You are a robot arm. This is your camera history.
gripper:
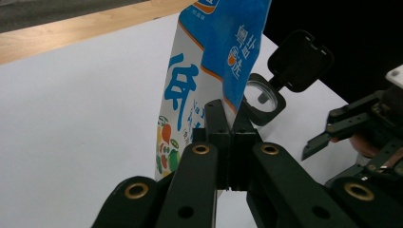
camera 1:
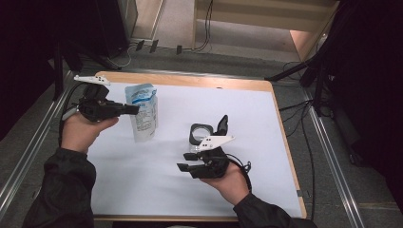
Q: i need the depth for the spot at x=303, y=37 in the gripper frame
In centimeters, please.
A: roughly 28.6 centimetres
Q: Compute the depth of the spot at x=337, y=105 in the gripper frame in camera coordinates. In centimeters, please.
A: roughly 50.6 centimetres
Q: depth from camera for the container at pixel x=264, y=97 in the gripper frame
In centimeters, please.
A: roughly 32.1 centimetres
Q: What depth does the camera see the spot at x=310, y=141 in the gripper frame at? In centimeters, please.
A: roughly 25.3 centimetres
